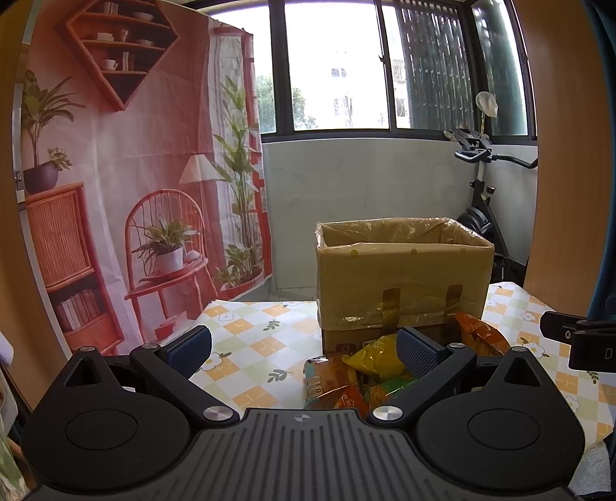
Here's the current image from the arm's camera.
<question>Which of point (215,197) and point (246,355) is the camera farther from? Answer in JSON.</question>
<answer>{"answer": "point (215,197)"}</answer>
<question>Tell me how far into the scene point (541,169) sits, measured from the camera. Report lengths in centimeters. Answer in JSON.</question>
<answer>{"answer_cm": 57.5}</answer>
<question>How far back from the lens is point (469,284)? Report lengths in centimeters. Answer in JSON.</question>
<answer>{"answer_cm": 41.7}</answer>
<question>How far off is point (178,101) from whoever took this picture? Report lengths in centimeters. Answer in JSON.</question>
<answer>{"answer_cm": 98.4}</answer>
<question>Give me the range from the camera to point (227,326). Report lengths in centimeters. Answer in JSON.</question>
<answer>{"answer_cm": 63.6}</answer>
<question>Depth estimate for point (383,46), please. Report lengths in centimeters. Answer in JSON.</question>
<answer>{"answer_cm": 158.0}</answer>
